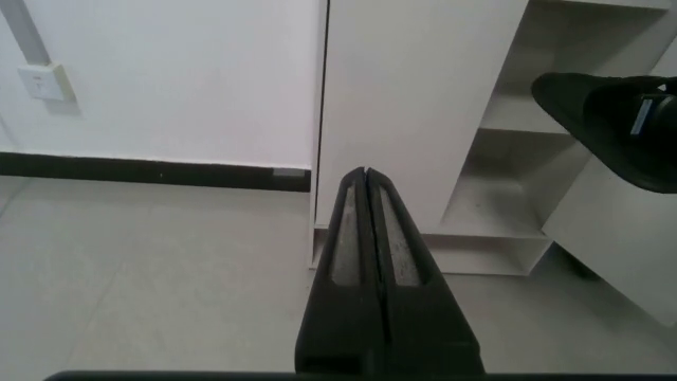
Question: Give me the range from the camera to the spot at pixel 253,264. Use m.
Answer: It's roughly 0.800m from the lens.

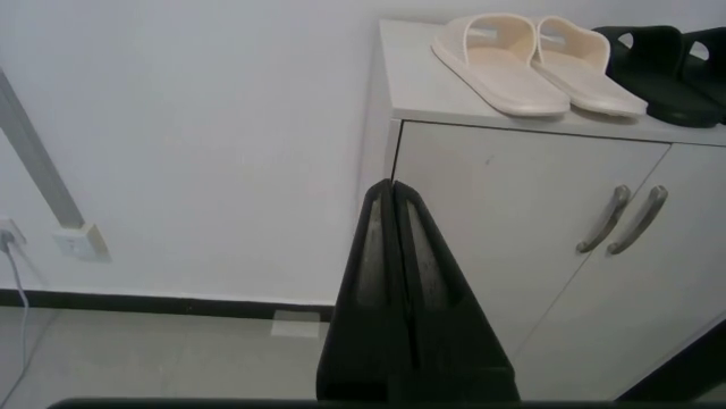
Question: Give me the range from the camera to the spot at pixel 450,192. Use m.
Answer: It's roughly 0.384m from the lens.

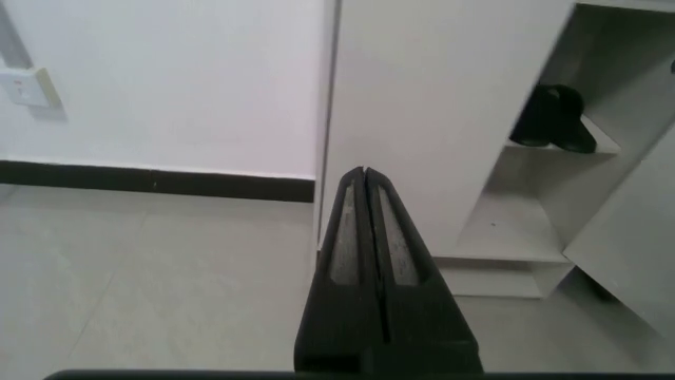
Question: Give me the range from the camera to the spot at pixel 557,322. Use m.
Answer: It's roughly 0.771m from the lens.

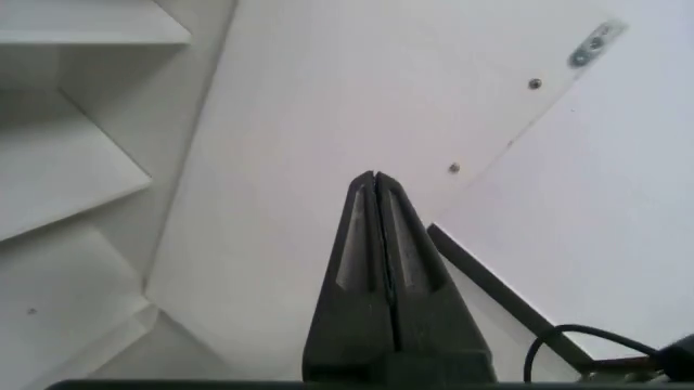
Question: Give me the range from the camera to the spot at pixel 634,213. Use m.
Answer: It's roughly 0.555m from the lens.

